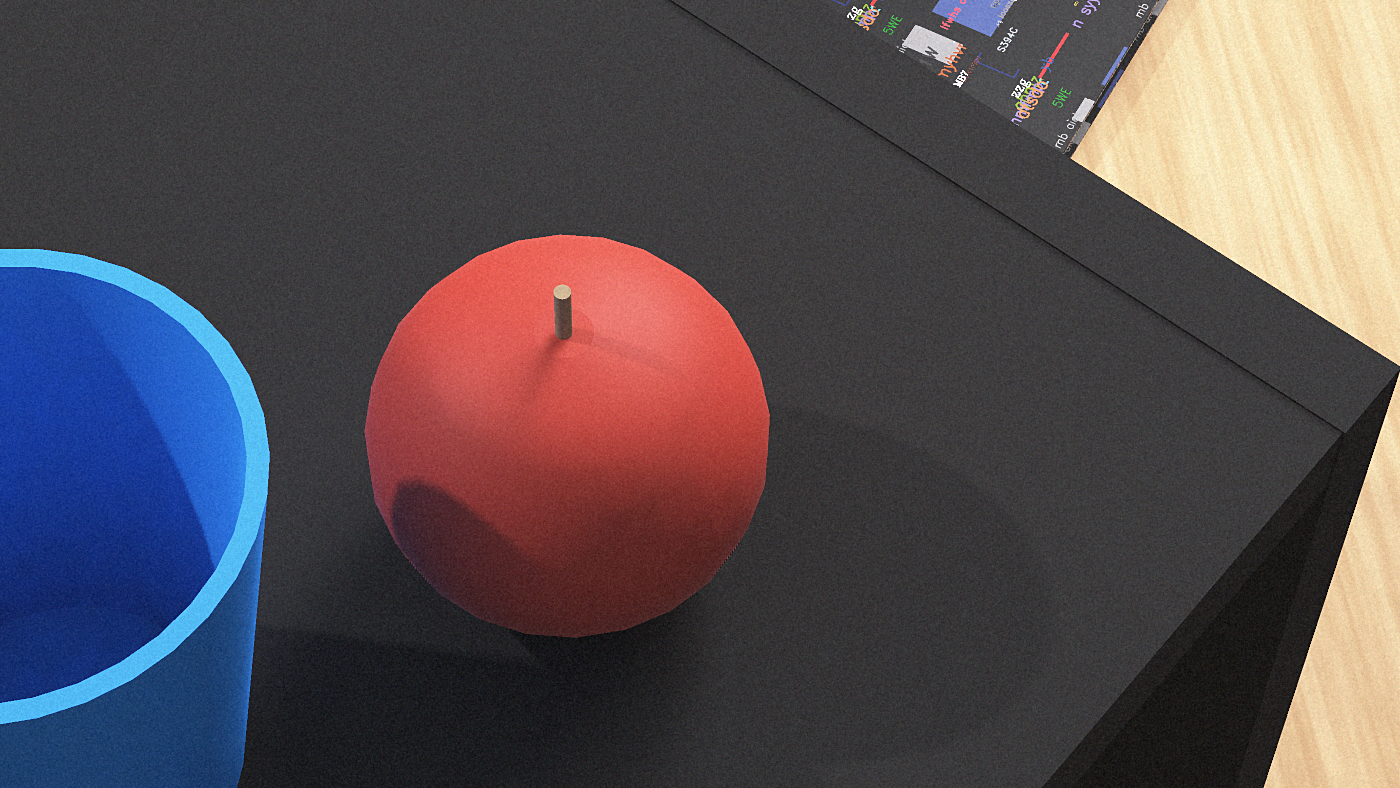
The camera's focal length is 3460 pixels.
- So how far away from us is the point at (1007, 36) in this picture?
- 978 mm
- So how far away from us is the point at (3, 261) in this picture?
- 471 mm
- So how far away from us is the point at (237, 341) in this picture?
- 558 mm
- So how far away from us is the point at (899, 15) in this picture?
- 982 mm
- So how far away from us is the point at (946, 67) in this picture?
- 972 mm
